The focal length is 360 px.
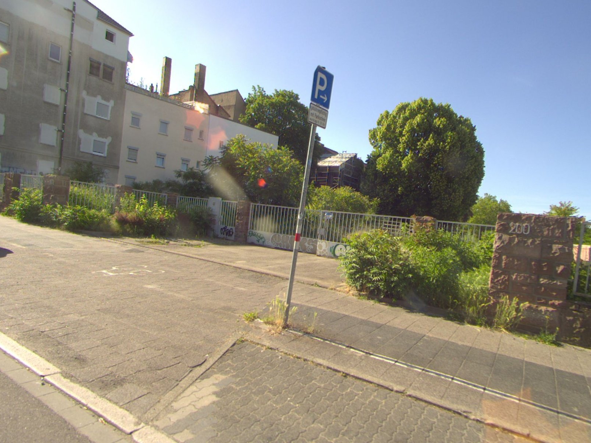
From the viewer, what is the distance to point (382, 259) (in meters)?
6.84

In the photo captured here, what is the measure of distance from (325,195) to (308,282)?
2472 cm

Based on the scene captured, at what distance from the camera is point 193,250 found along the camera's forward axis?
11540 millimetres

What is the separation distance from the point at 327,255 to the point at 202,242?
4.63 metres

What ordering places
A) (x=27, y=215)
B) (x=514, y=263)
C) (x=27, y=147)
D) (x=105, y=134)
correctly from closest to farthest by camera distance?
(x=514, y=263) → (x=27, y=215) → (x=27, y=147) → (x=105, y=134)

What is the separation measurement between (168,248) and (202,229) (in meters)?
4.67

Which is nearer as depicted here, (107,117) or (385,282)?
(385,282)

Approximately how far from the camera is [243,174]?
20.5m

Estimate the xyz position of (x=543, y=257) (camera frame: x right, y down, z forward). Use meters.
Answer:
(3.79, 0.52, 5.42)

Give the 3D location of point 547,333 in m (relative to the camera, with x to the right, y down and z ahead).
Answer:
(3.81, 1.62, 5.34)

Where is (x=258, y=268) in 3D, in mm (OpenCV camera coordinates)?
(-916, 1132, 9172)

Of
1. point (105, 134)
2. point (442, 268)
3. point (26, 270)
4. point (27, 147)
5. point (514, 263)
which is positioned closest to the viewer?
point (514, 263)

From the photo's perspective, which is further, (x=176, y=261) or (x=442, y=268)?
(x=176, y=261)

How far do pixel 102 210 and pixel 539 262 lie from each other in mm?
14416

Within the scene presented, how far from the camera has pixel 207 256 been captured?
10.4m

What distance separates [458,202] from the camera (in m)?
43.9

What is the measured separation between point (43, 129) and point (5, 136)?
9.60 feet

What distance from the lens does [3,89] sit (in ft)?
104

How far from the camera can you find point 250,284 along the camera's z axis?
294 inches

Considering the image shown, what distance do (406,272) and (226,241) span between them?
9.90m

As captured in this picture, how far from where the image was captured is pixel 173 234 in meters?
14.8

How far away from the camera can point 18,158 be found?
32.8 metres

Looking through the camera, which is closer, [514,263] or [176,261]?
[514,263]
